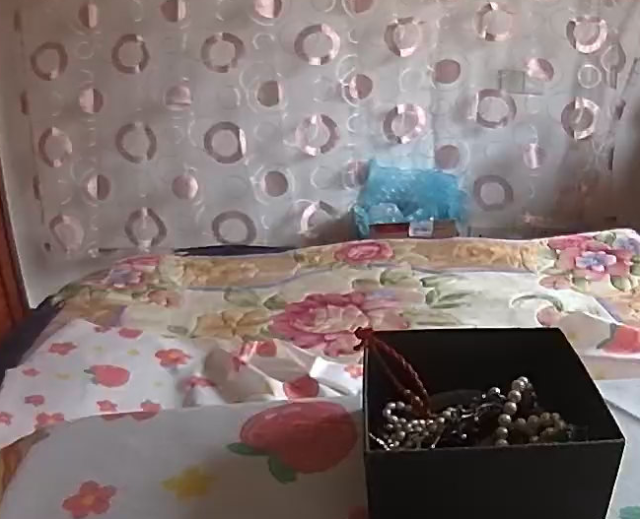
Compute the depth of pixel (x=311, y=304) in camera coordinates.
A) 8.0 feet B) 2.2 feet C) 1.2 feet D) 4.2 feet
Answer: D) 4.2 feet
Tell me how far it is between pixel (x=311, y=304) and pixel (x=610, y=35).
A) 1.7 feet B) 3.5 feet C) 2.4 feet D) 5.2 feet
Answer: D) 5.2 feet
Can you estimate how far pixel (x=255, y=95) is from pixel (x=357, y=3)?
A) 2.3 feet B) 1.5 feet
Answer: B) 1.5 feet
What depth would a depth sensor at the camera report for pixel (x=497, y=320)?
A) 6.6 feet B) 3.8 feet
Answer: B) 3.8 feet
